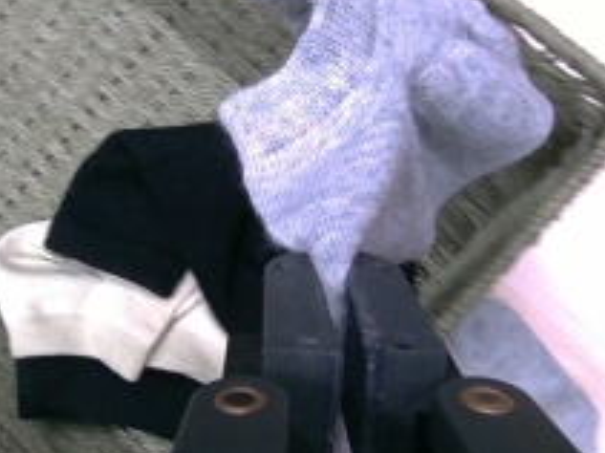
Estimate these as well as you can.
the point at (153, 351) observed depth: 0.270 meters
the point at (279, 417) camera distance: 0.070 meters
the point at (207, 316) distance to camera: 0.267 meters
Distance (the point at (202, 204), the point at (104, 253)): 0.050 meters
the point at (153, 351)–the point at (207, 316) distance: 0.030 meters
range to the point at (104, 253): 0.276 meters
